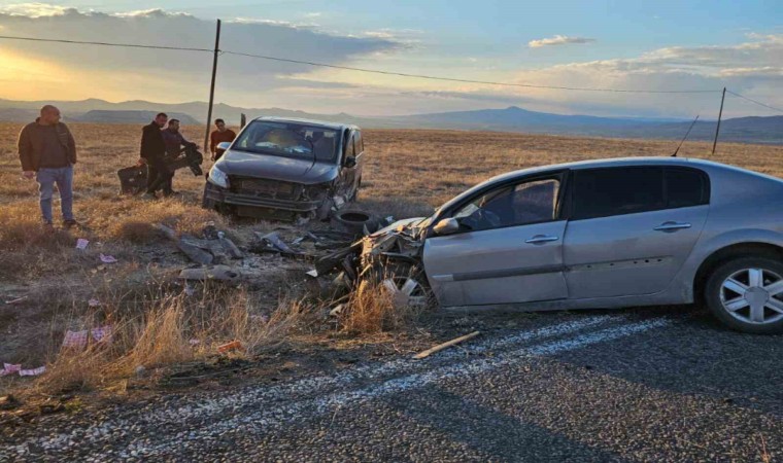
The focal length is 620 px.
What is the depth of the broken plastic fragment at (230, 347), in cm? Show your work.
Endpoints: (217, 350), (242, 344)
Actual size: about 18.0 cm
Size in pixels = sqrt((242 - 217)^2 + (350 - 344)^2) = 26 px
Depth = focal length * actual size / size in pixels = 620 * 18.0 / 26 = 429.2 cm
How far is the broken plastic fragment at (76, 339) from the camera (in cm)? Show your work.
Endpoints: (63, 339), (86, 339)
Actual size: about 18.6 cm
Size in pixels = 86 - 63 = 23 px
Depth = focal length * actual size / size in pixels = 620 * 18.6 / 23 = 501.4 cm
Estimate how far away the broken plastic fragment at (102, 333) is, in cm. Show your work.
Endpoints: (90, 334), (112, 334)
Actual size: about 18.6 cm
Size in pixels = 112 - 90 = 22 px
Depth = focal length * actual size / size in pixels = 620 * 18.6 / 22 = 524.2 cm
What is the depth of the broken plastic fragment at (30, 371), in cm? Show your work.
Endpoints: (18, 374), (45, 370)
Actual size: about 20.1 cm
Size in pixels = sqrt((45 - 18)^2 + (374 - 370)^2) = 27 px
Depth = focal length * actual size / size in pixels = 620 * 20.1 / 27 = 461.6 cm
